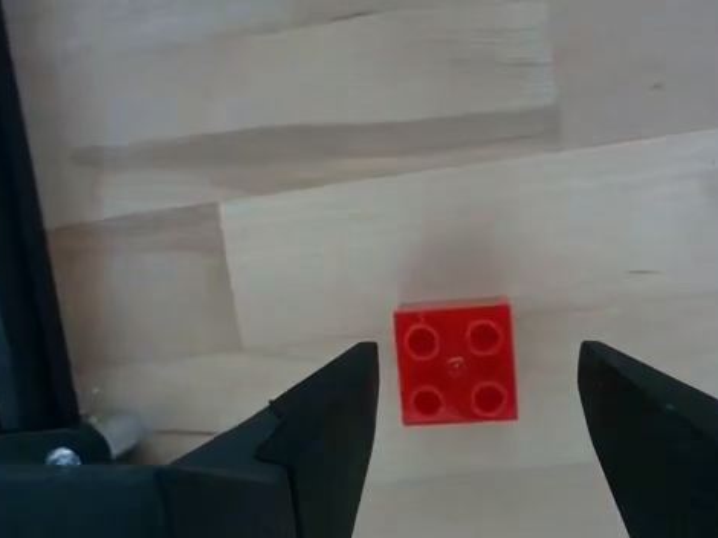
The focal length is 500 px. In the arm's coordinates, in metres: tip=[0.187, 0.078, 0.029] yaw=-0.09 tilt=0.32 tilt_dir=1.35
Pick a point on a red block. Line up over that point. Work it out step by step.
Red block: pixel (456, 362)
Where the gripper would land: (461, 349)
Gap right in the picture ≈ -0.002 m
Gap up in the picture ≈ -0.004 m
Picture right, in the arm's axes = (cos(yaw), sin(yaw)) = (cos(-0.09), sin(-0.09)) = (0.996, -0.090)
Picture up, in the arm's axes = (-sin(yaw), cos(yaw)) = (0.090, 0.996)
Move = gap right * picture right + gap up * picture up = -0.002 * (0.996, -0.090) + (-0.004) * (0.090, 0.996) = (-0.002, -0.004) m
Target = tip + move = (0.187, 0.078) + (-0.002, -0.004) = (0.185, 0.074) m
Distance to move = sqrt((-0.002)^2 + (-0.004)^2) = 0.004 m
Lined up already (within 0.02 m)? 0.004 < 0.02, so yes
